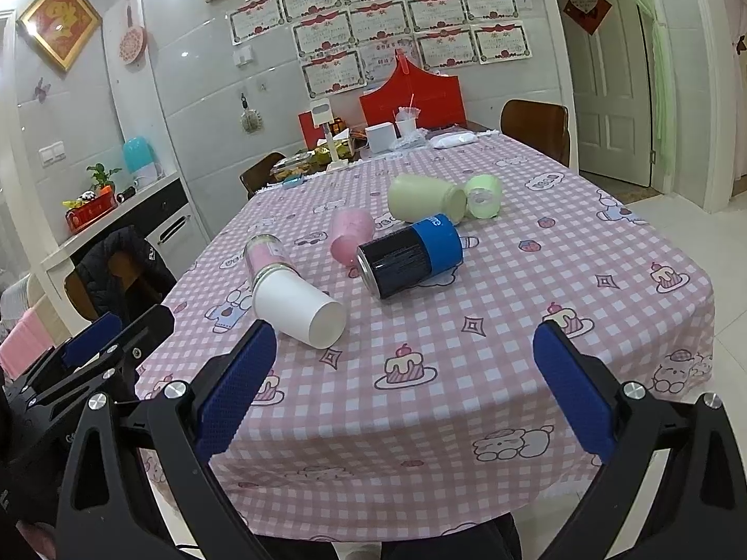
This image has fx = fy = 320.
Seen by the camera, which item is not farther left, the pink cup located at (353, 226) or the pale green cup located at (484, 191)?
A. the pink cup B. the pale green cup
B
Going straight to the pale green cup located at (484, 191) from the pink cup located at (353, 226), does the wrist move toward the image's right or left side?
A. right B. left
A
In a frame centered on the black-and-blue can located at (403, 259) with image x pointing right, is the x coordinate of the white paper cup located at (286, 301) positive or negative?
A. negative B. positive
A
